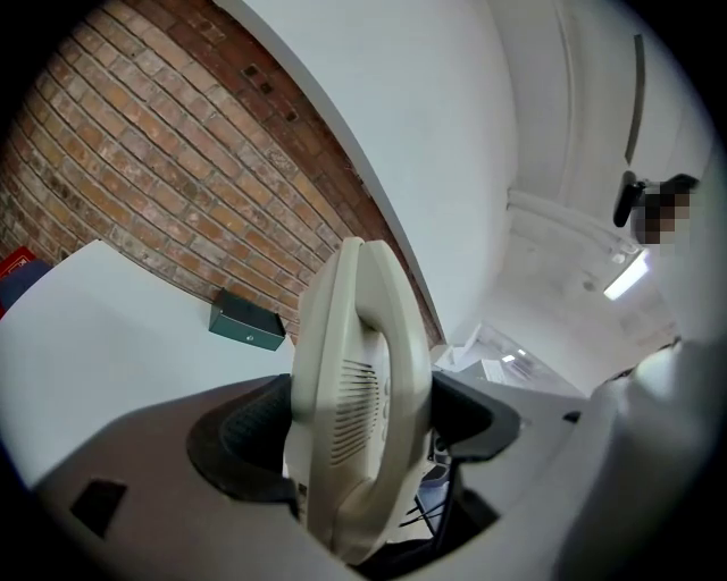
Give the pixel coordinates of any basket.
Basket not found.
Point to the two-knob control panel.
Two-knob control panel not found.
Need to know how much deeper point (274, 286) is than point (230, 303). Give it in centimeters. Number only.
14.0
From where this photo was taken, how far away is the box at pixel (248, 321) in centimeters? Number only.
47.9
